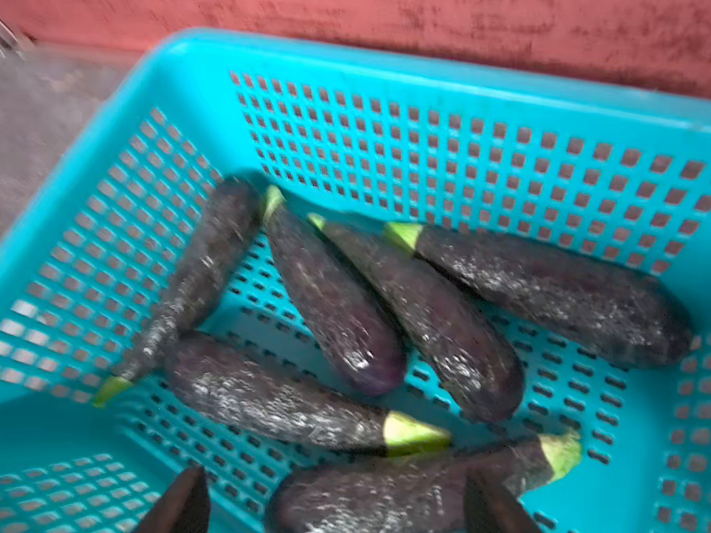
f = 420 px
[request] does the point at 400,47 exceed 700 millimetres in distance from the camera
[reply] No
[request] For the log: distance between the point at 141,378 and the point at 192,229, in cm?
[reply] 9.6
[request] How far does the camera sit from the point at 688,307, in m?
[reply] 0.203
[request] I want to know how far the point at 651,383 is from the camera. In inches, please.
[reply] 8.4
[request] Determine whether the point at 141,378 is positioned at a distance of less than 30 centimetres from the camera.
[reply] Yes
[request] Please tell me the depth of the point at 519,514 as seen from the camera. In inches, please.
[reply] 3.2
